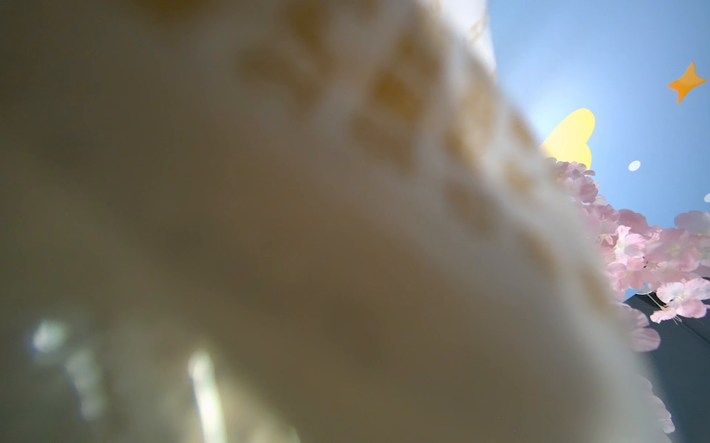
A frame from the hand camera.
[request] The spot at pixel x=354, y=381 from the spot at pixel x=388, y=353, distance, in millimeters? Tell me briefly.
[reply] The spot at pixel x=354, y=381 and the spot at pixel x=388, y=353 are 13 millimeters apart.
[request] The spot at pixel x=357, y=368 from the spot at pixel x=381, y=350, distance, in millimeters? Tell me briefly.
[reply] The spot at pixel x=357, y=368 and the spot at pixel x=381, y=350 are 9 millimeters apart.
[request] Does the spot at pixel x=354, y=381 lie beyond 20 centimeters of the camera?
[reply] No
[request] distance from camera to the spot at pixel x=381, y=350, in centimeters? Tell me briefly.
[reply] The spot at pixel x=381, y=350 lies at roughly 7.6 centimeters from the camera.
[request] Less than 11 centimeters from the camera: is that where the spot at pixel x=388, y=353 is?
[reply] Yes
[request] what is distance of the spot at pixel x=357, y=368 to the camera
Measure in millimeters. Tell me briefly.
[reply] The distance from the camera to the spot at pixel x=357, y=368 is 71 millimeters.
